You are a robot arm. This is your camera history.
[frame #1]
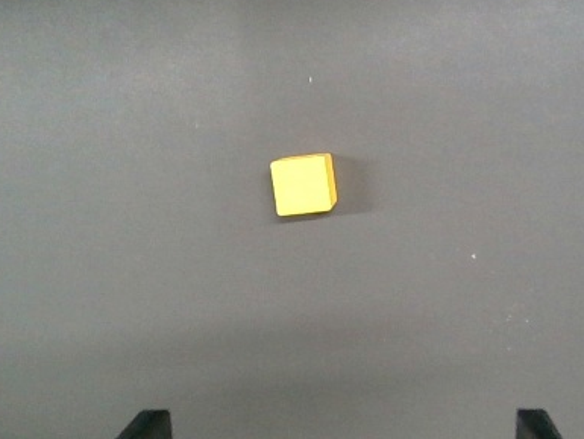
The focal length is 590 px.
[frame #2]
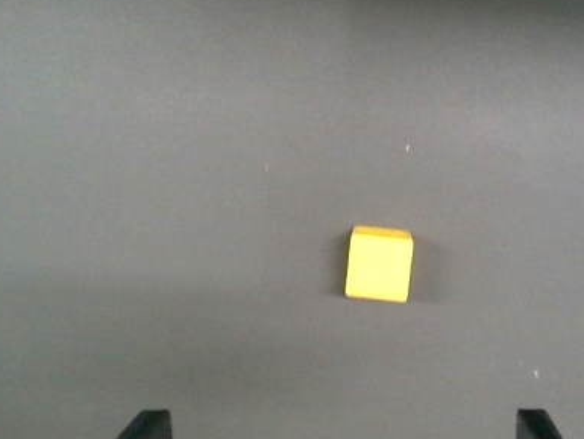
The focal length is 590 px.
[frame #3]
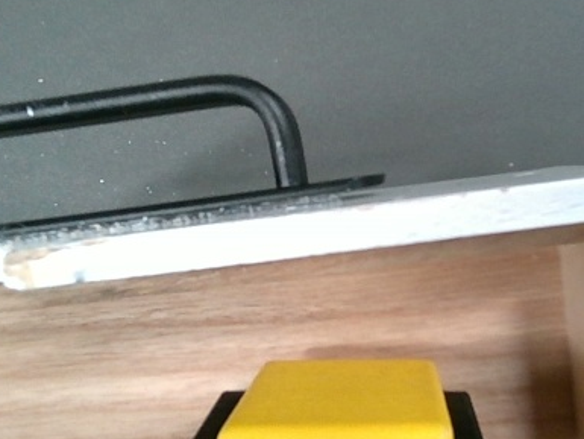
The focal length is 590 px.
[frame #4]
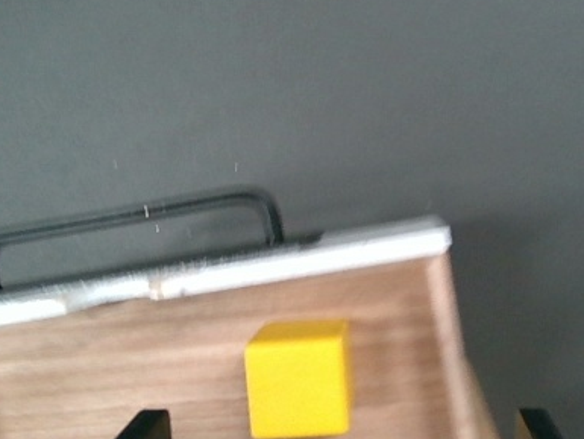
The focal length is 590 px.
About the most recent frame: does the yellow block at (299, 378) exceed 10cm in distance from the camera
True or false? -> True
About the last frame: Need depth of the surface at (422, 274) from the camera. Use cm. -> 32.8
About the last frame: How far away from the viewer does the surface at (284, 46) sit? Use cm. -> 44.7
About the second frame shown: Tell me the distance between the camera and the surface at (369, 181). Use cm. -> 51.0
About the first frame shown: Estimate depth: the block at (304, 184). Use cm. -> 53.8
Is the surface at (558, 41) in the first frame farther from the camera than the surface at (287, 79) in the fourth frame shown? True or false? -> True
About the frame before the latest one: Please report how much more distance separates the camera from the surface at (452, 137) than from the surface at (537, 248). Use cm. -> 12.1
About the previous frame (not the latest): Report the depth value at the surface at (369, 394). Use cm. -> 13.6
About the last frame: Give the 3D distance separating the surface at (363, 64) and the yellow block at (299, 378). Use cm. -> 24.8
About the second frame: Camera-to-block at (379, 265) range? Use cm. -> 46.8
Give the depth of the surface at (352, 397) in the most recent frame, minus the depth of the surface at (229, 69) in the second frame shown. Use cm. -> -17.8
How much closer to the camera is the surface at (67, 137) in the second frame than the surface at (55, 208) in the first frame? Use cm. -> 10.1
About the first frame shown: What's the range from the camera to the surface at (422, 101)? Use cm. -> 55.4
